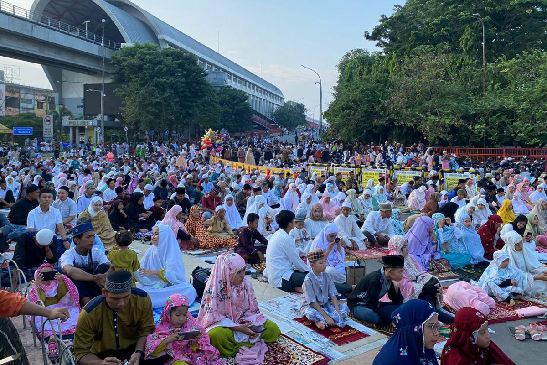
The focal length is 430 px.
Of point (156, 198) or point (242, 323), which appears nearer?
point (242, 323)

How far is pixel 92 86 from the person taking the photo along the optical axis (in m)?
37.7

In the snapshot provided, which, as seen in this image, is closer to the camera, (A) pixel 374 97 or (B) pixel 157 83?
(A) pixel 374 97

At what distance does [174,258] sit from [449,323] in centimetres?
315

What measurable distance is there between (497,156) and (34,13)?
3058 centimetres

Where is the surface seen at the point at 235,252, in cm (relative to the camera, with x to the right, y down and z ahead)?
(-59, 108, 672)

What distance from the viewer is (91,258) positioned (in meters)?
4.48

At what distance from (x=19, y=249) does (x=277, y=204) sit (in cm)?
629

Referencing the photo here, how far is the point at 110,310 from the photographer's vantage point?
119 inches

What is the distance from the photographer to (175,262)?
17.1 ft

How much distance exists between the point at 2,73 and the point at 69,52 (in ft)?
79.8

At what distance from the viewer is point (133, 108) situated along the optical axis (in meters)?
31.6

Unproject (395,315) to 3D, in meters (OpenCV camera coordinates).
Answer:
(0.82, 0.90, 2.90)

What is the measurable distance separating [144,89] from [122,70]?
16.5 ft

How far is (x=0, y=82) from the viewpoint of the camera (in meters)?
48.6

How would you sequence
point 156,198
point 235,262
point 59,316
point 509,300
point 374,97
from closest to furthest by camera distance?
point 59,316 < point 235,262 < point 509,300 < point 156,198 < point 374,97

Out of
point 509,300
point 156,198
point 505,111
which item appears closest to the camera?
point 509,300

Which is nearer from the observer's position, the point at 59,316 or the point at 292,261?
the point at 59,316

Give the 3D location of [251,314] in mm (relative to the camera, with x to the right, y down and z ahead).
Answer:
(-201, 1197, 3922)

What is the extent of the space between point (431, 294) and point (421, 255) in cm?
204

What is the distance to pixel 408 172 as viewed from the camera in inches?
545

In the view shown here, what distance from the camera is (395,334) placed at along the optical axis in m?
2.91

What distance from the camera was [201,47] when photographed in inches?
2359
